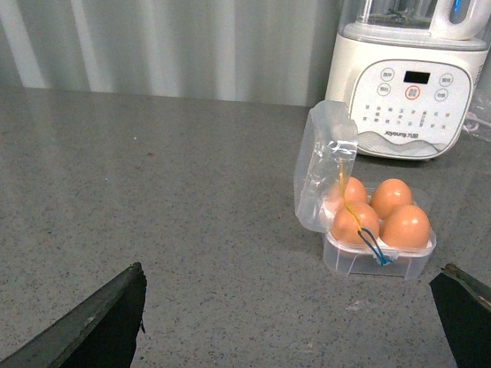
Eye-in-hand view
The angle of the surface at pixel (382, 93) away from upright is 4°.
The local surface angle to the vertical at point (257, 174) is 90°.
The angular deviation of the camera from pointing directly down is 61°.
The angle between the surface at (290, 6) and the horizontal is 89°.
